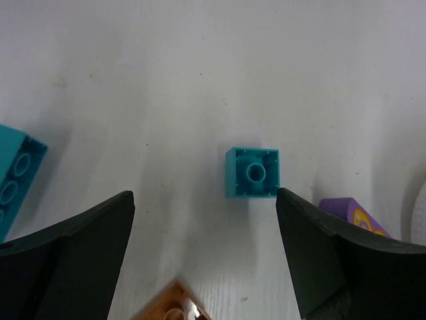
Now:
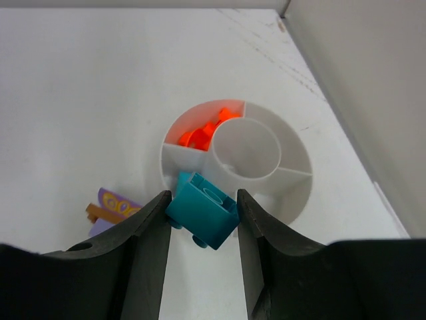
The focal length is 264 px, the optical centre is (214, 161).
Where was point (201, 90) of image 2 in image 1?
out of view
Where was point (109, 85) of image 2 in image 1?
[342, 13]
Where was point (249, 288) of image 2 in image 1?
on the gripper
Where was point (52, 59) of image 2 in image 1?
out of view
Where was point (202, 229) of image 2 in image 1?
moved
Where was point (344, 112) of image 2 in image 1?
out of view
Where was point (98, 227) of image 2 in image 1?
hidden
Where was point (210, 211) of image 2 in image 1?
moved
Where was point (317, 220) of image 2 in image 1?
out of view
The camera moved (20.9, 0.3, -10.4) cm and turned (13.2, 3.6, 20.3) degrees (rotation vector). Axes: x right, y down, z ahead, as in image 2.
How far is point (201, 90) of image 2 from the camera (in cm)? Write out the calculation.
Match in image 1: out of view, so can't triangulate
Depth ≈ 40.4 cm
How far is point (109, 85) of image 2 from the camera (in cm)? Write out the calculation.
Match in image 1: (342, 13)
Lens distortion: small
Without the rotation = (342, 13) rotated by (-13.2, -3.6, -20.3) degrees = (269, 59)
Shift in x = 269 − 109 = 160 px
Pixels from centre = 269 − 214 = 55 px
Depth = (focal length × move right − pixels from centre × move ahead) ÷ shift = (264 × 20.9 − 55 × (-10.4)) ÷ 160 = (5517.6 − (-572)) ÷ 160 = 6089.6 ÷ 160 = 38.1 cm
